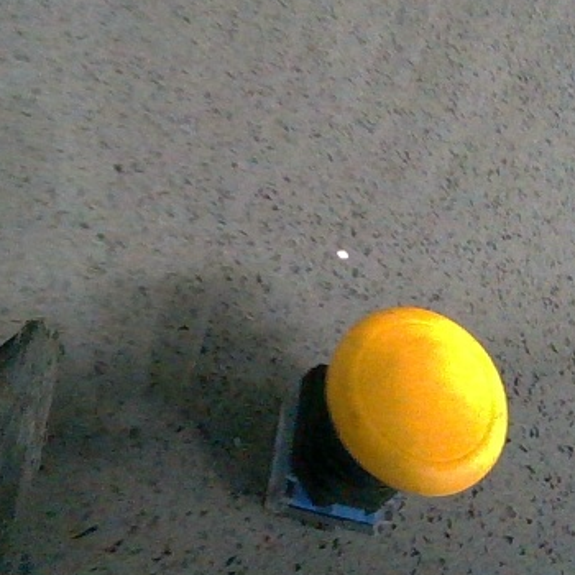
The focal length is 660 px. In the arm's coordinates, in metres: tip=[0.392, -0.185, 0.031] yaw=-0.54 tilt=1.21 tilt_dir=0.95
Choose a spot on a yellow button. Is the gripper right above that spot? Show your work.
Yellow button: pixel (416, 401)
Spot straight below the gripper: (204, 511)
Error right in the picture ≈ 0.029 m
Error up in the picture ≈ 0.006 m
Picture right, in the arm's axes = (cos(yaw), sin(yaw)) = (cos(-0.54), sin(-0.54)) = (0.858, -0.514)
Picture up, in the arm's axes = (-sin(yaw), cos(yaw)) = (0.514, 0.858)
Move = error right × picture right + error up × picture up = 0.029 × (0.858, -0.514) + 0.006 × (0.514, 0.858) = (0.028, -0.010) m
Target = tip + move = (0.392, -0.185) + (0.028, -0.010) = (0.420, -0.195) m
Distance to move = √(0.028² + (-0.010)²) = 0.030 m
Lined up (within 0.02 m)? 0.030 ≥ 0.02, so no
